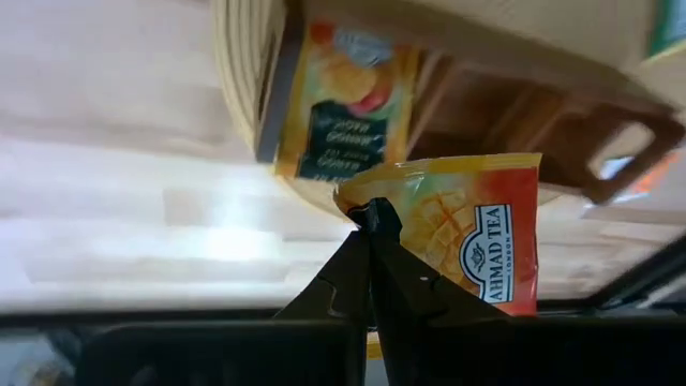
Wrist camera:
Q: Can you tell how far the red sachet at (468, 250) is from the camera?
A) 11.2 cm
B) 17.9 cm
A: A) 11.2 cm
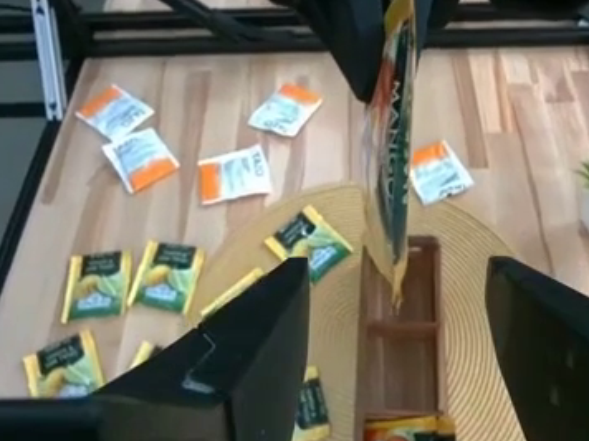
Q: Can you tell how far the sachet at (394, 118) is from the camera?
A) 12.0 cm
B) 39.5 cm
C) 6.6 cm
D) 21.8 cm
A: A) 12.0 cm
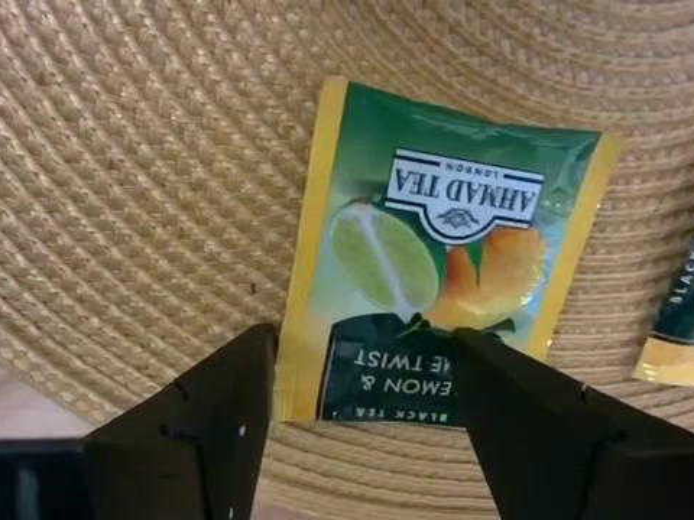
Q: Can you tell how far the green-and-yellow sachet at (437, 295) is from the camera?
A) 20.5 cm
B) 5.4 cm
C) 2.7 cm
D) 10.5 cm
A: D) 10.5 cm
